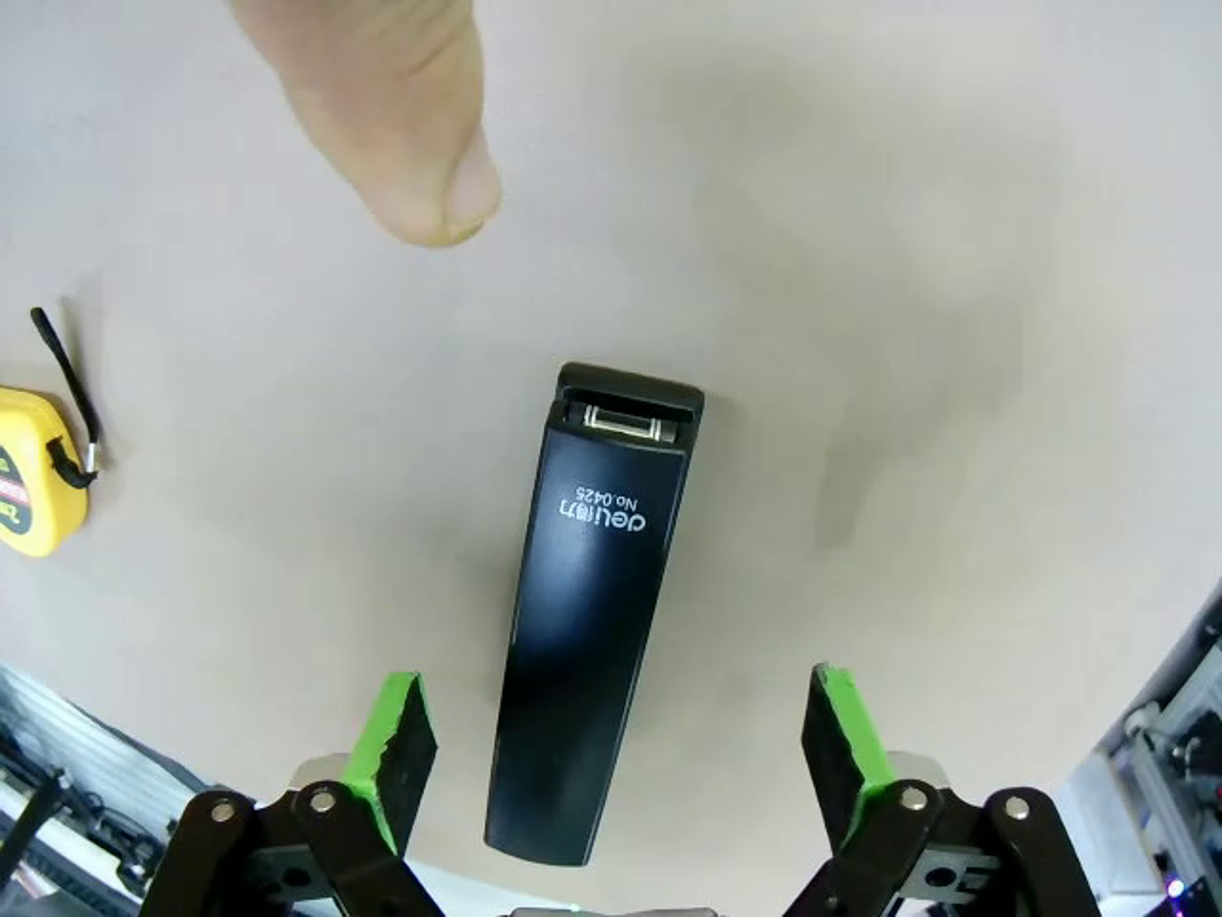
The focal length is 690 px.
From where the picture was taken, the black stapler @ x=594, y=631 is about 133 mm away.
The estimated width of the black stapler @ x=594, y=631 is 27 mm.
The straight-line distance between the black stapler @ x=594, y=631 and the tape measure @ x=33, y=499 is 190 mm.
